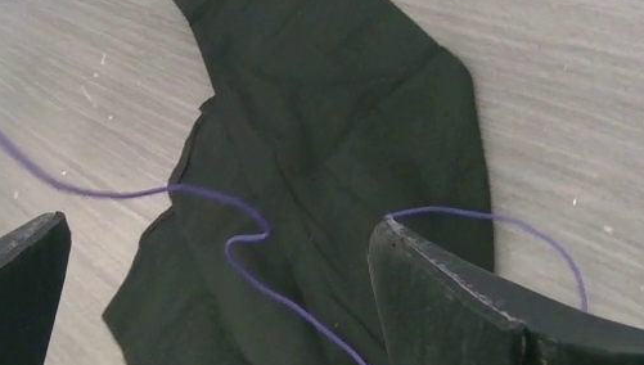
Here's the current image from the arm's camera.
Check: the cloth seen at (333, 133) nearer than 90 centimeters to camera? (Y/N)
Y
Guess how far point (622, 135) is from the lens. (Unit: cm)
34.3 centimeters
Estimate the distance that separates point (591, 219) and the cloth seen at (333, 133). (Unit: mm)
162 millimeters
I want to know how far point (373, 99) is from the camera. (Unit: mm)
395 millimeters
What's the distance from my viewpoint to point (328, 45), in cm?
42.2 centimeters
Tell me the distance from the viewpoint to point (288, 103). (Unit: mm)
413 millimeters
